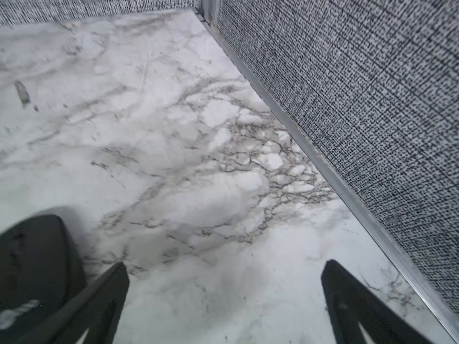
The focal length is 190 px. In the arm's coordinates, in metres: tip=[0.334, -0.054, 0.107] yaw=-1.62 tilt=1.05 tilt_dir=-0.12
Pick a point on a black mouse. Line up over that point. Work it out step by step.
Black mouse: at (30, 276)
Where the gripper would land: (210, 289)
Offset right in the picture: about -0.130 m
Offset up in the picture: about 0.004 m
Picture right, in the arm's axes = (cos(yaw), sin(yaw)) = (cos(-1.62), sin(-1.62)) = (-0.049, -0.999)
Picture up, in the arm's axes = (-sin(yaw), cos(yaw)) = (0.999, -0.049)
Move = offset right * picture right + offset up * picture up = -0.130 * (-0.049, -0.999) + 0.004 * (0.999, -0.049) = (0.010, 0.130) m
Goal = tip + move = (0.334, -0.054) + (0.010, 0.130) = (0.344, 0.076) m
Length of the move = sqrt(0.010^2 + 0.130^2) = 0.130 m
Lined up before the move (within 0.02 m)? 0.130 >= 0.02, so no
